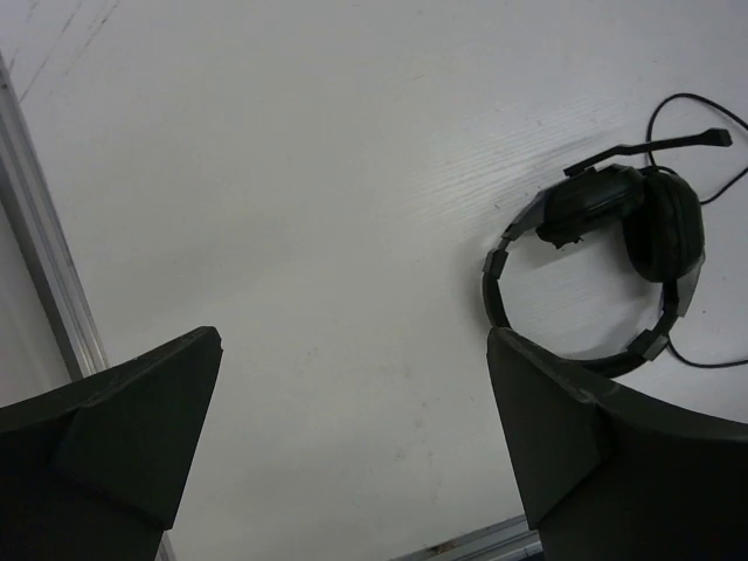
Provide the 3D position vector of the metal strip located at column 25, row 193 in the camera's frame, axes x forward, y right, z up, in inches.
[19.4, -15.1, 4.0]
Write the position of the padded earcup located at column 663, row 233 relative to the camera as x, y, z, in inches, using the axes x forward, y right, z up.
[14.3, 9.0, 1.7]
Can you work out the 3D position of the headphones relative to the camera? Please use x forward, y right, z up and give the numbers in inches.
[14.2, 8.8, 2.5]
